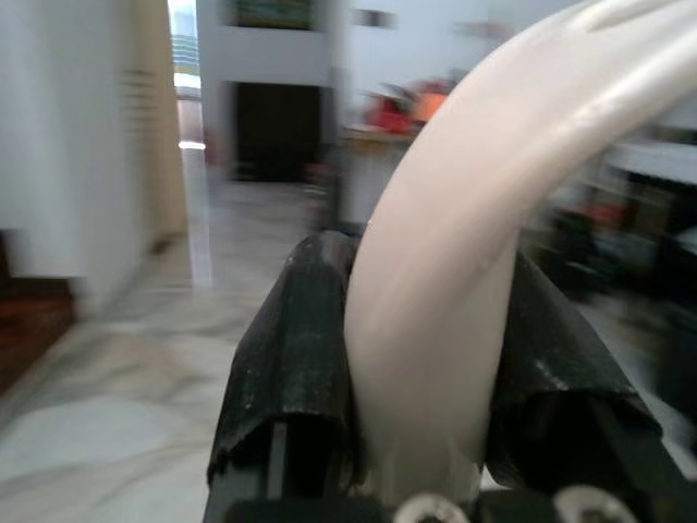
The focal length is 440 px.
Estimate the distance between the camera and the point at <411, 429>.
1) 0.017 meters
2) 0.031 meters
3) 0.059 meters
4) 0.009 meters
3
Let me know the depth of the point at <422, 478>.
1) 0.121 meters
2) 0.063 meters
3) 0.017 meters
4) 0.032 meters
2
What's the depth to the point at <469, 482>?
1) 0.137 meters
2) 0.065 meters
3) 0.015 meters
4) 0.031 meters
2
